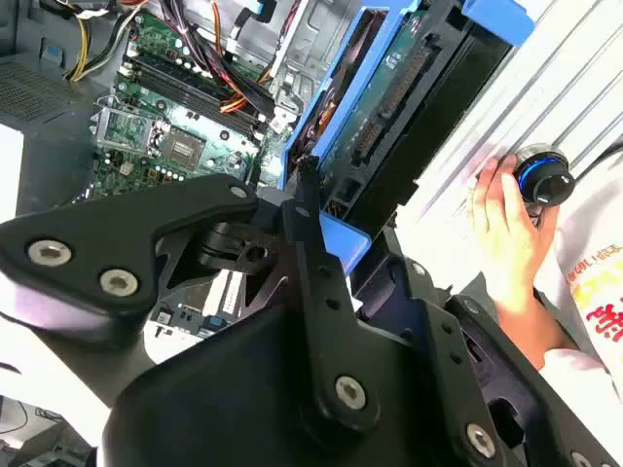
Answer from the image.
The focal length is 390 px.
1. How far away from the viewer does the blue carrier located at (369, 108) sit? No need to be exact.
Its depth is about 12 centimeters.
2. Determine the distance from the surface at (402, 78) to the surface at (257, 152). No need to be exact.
That's roughly 35 centimeters.
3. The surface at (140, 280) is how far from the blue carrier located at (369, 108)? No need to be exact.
About 9 centimeters, straight-line.
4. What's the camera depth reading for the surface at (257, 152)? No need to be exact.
Roughly 45 centimeters from the viewpoint.
